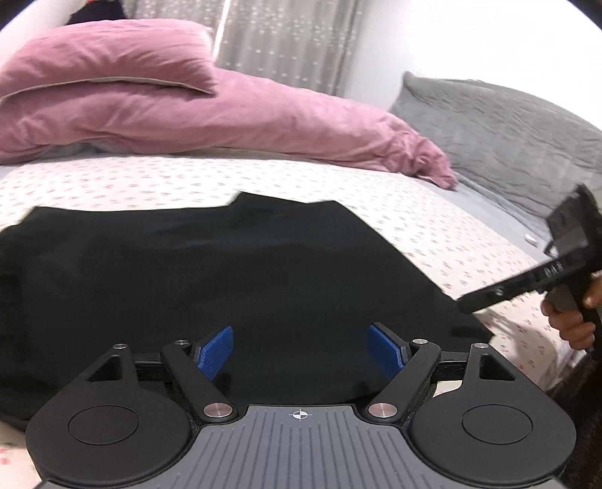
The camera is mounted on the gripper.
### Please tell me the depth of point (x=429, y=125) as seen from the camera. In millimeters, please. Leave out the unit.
1439

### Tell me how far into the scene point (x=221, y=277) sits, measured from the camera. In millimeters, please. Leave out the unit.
219

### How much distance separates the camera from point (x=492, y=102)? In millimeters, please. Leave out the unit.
1075

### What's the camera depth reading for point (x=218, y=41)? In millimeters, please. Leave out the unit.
1689

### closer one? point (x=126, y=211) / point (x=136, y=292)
point (x=136, y=292)

